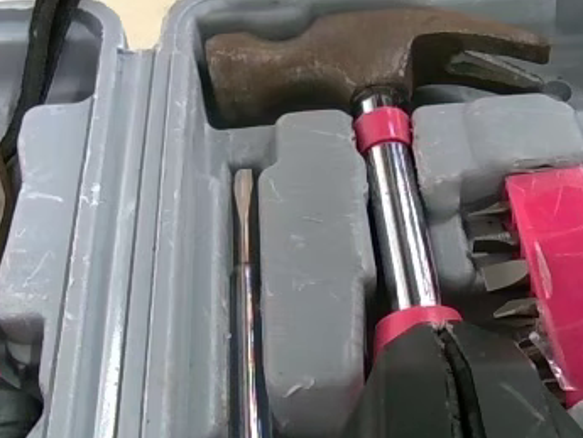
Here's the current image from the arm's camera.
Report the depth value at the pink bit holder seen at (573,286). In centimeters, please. About 10.9 cm
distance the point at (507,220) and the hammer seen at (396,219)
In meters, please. About 0.021 m
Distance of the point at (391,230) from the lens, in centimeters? About 12.2 cm
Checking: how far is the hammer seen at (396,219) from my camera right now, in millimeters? About 123 mm
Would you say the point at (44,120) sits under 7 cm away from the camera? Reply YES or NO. NO
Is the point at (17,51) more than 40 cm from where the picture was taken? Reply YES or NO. NO
